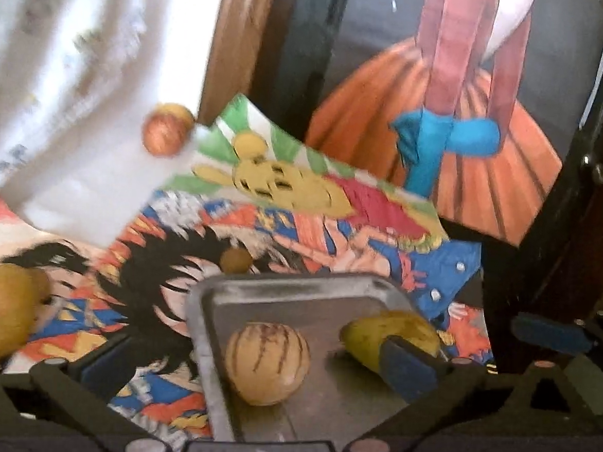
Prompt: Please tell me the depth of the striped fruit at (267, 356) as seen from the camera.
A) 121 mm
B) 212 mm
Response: B

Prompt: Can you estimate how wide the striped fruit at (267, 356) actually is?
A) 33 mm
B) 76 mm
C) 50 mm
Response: C

